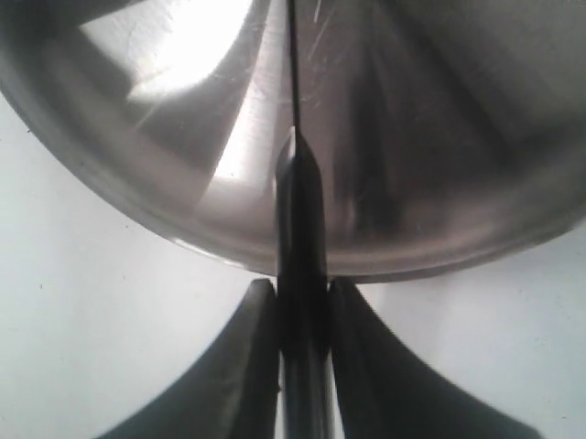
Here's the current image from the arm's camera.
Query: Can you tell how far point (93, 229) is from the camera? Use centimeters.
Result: 21.2 centimeters
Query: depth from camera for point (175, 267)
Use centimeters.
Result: 20.7 centimeters
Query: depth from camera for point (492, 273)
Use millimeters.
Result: 165 millimeters
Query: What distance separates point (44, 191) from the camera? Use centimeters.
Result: 21.2 centimeters
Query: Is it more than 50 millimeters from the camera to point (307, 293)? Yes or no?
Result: yes
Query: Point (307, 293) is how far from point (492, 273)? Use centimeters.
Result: 9.1 centimeters
